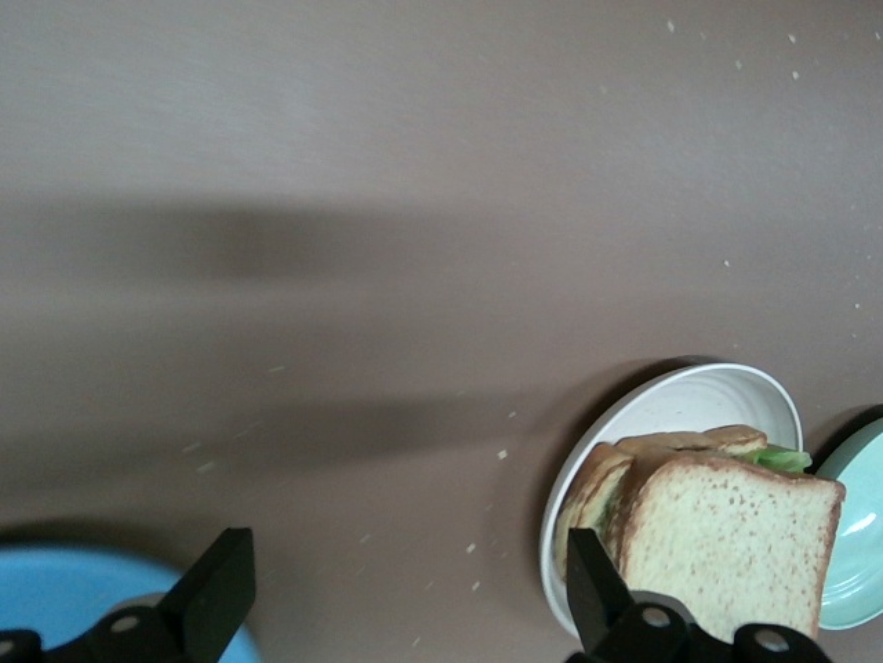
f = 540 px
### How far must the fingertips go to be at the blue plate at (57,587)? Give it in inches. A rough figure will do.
I estimate 7 inches.

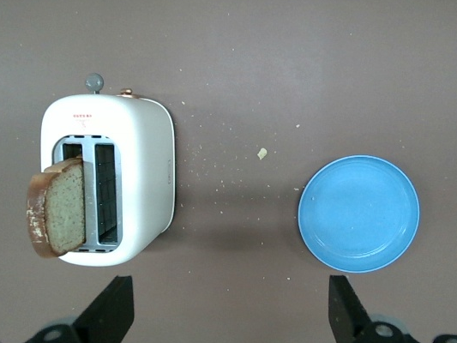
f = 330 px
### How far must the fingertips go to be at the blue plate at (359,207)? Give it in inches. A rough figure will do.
I estimate 17 inches.

